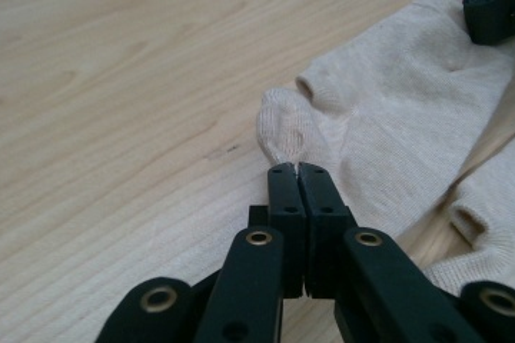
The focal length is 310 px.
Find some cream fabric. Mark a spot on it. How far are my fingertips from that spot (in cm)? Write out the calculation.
Where the fingertips would meet: pixel (291, 192), depth ≈ 11.4 cm
Cream fabric: pixel (384, 120), depth ≈ 15.0 cm
Forward = object depth - fingertip depth = 15.0 - 11.4 = 3.6 cm
Right of the fingertips ≈ 4.8 cm
Down from the fingertips ≈ -3.2 cm
Total distance = √(forward² + right² + down²) = √(3.6² + 4.8² + (-3.2)²) = 6.8 cm
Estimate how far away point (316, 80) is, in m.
0.154
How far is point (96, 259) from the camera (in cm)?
13.0
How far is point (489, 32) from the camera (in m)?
0.154
